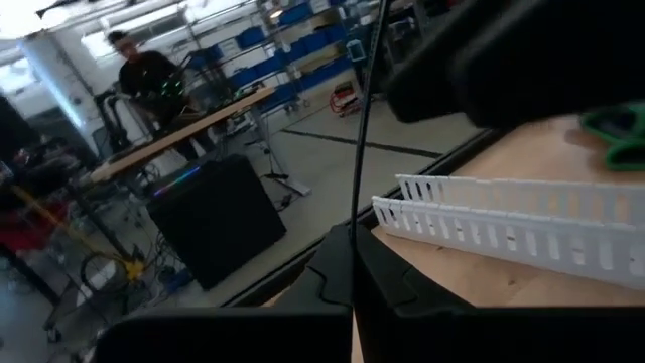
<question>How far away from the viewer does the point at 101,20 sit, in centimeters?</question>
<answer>Its depth is about 327.6 centimeters.</answer>
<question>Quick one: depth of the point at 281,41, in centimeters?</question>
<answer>Estimated at 450.4 centimeters.</answer>
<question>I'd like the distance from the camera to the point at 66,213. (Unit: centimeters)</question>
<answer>The depth is 228.0 centimeters.</answer>
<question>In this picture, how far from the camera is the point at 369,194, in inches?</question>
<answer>Around 80.9 inches.</answer>
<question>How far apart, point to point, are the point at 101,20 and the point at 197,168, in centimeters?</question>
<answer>Somewhere around 240.0 centimeters.</answer>
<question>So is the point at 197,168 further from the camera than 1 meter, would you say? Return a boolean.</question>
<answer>True</answer>
